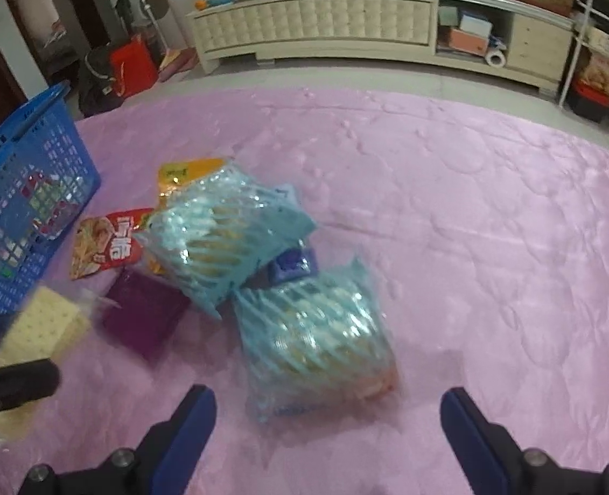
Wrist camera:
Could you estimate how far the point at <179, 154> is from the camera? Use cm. I'd say 31.7 cm.
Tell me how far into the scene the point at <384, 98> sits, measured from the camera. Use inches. It's roughly 12.5 in from the lens.
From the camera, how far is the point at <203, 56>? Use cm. Close to 146.9 cm.
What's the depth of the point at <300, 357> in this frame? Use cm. About 14.0 cm.
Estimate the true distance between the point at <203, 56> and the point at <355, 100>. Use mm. My estimate is 1553 mm.
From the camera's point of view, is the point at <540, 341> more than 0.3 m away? No.
